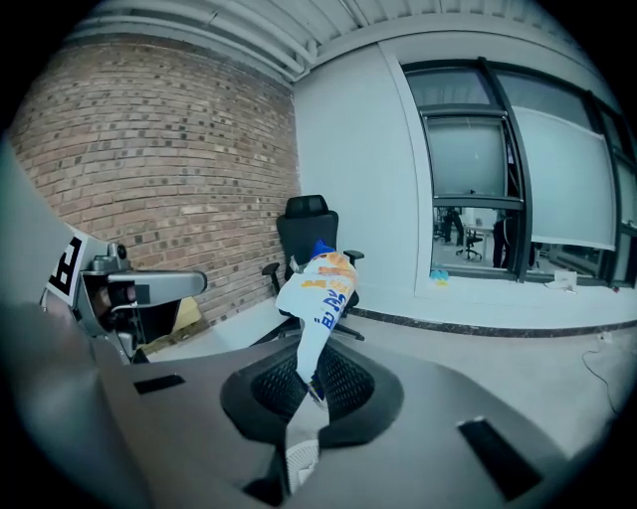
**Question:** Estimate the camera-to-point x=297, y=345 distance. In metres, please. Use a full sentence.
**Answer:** From the viewpoint of this photo, point x=297, y=345 is 0.090 metres away.

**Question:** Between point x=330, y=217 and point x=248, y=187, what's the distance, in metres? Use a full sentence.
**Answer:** The distance of point x=330, y=217 from point x=248, y=187 is about 0.696 metres.

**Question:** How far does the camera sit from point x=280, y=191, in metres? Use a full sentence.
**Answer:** Looking through the camera, point x=280, y=191 is about 1.236 metres away.

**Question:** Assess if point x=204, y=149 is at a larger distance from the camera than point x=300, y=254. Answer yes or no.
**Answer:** no

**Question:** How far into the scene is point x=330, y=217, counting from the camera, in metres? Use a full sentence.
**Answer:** The z-distance from the camera to point x=330, y=217 is 1.245 metres.

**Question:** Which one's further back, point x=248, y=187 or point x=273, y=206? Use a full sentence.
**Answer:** Between point x=273, y=206 and point x=248, y=187, the one that lies farther from the camera is point x=273, y=206.

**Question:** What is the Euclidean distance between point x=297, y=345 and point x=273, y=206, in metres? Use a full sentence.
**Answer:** The actual distance between point x=297, y=345 and point x=273, y=206 is close to 1.275 metres.

